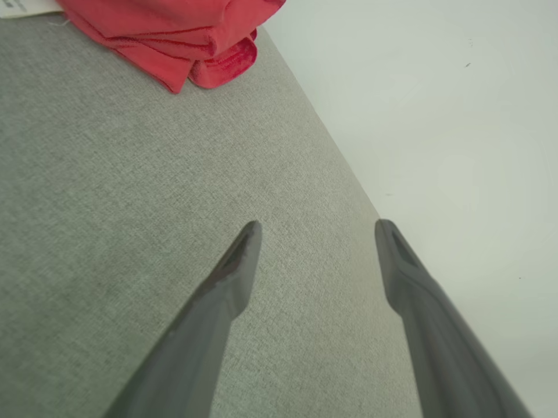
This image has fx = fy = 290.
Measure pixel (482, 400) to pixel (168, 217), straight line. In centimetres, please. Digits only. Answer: 15.7
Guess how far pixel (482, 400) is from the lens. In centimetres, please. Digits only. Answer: 4.6
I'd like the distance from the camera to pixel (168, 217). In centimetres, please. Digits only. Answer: 16.5
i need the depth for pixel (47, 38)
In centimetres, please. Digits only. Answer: 15.3
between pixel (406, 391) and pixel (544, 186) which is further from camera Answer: pixel (544, 186)
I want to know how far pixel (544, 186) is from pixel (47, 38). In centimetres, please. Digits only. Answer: 77.0
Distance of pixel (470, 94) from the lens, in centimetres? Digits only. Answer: 48.8
